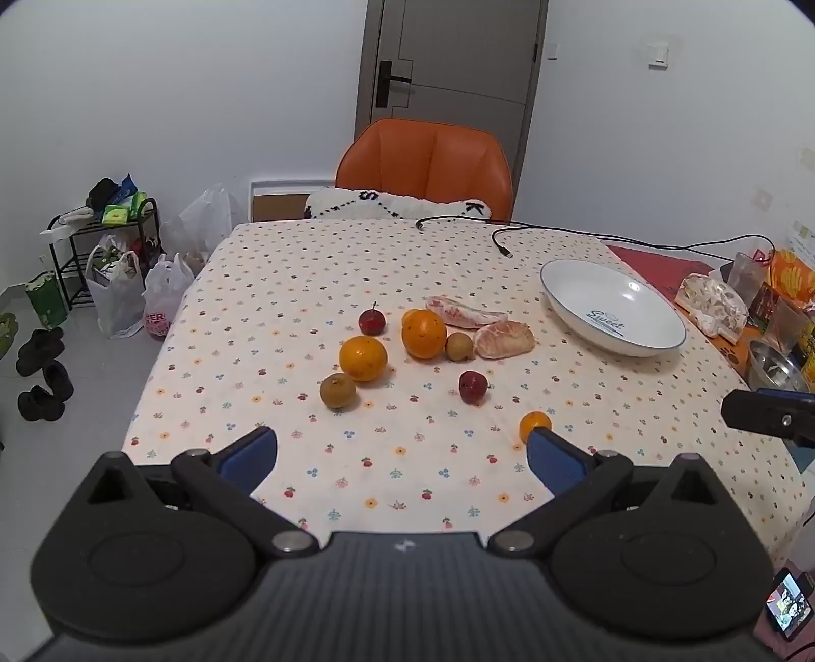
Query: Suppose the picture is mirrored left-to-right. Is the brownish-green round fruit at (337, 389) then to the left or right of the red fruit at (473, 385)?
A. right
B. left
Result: A.
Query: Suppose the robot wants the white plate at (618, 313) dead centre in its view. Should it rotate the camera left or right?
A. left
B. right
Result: B.
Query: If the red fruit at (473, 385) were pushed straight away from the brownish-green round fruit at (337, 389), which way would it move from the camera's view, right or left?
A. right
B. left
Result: A.
